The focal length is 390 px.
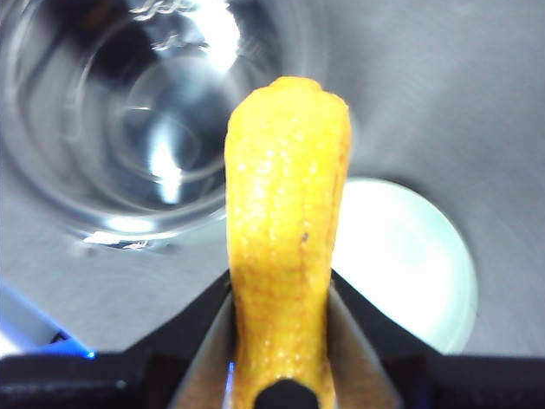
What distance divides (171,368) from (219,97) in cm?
32.6

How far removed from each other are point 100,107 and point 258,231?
0.304 meters

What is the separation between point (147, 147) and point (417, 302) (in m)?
0.297

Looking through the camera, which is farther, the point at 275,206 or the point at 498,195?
the point at 498,195

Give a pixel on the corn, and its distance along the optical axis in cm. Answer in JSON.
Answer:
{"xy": [288, 230], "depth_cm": 10.3}

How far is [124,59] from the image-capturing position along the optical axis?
13.60 inches

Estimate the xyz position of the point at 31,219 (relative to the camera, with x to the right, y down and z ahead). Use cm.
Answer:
(-24.3, 1.5, 40.2)

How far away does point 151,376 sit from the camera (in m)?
0.062

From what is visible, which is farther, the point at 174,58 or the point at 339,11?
the point at 339,11

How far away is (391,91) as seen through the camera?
0.395 meters

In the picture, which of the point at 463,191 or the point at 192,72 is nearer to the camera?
the point at 192,72

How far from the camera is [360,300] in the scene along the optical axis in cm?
10.6

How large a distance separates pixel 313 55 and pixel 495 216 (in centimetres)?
24.3

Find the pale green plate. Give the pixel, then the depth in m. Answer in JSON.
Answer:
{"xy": [403, 265], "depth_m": 0.379}

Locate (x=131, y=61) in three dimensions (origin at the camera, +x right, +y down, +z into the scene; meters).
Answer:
(-0.124, -0.125, 0.347)

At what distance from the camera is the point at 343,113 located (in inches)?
4.39

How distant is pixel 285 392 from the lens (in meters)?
0.091

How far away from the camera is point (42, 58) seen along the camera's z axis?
300 millimetres

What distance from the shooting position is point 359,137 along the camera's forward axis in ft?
1.289
